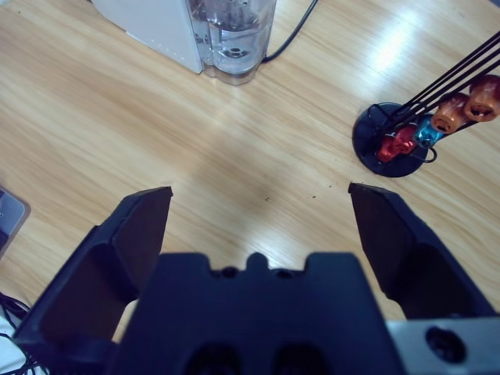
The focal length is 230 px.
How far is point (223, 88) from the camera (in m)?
0.33
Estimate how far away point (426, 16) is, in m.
0.37
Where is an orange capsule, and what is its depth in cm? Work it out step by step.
Pixel: (483, 105)
Endpoints: (482, 76), (482, 121)
Size in pixels = 121 - 76 = 45 px
Real size ≈ 3.4 cm
Distance = focal length × real size / size in pixels = 230 × 3.4 / 45 = 17.4 cm
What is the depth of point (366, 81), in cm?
34.8
